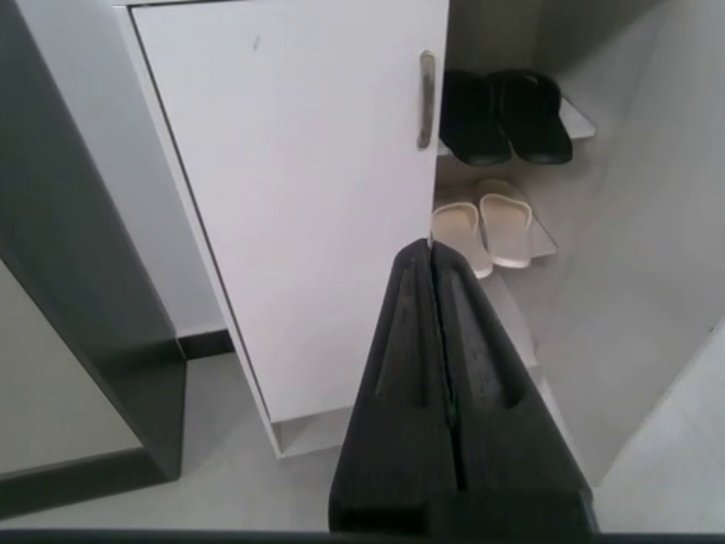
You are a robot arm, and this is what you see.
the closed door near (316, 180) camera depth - 51.0 centimetres
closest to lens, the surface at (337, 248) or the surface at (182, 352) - the surface at (337, 248)
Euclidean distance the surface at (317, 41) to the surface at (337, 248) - 23.0 centimetres
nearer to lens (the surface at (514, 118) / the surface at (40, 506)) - the surface at (514, 118)
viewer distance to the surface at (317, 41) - 41.9 centimetres
